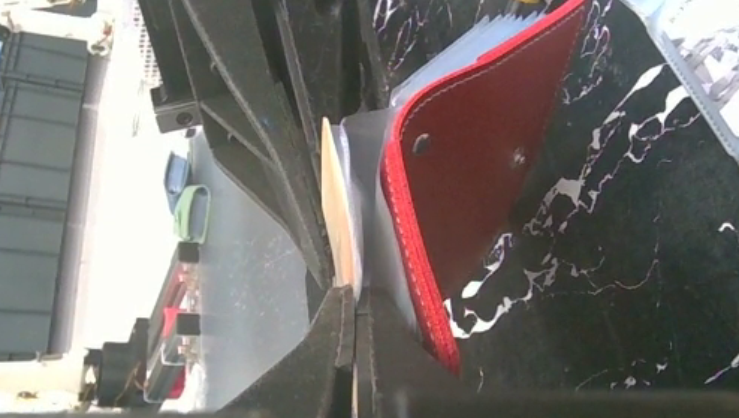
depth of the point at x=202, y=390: 79.0 centimetres
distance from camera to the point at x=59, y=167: 250.8 centimetres
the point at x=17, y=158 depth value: 247.4 centimetres
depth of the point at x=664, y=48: 19.6 centimetres
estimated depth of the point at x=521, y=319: 25.9 centimetres
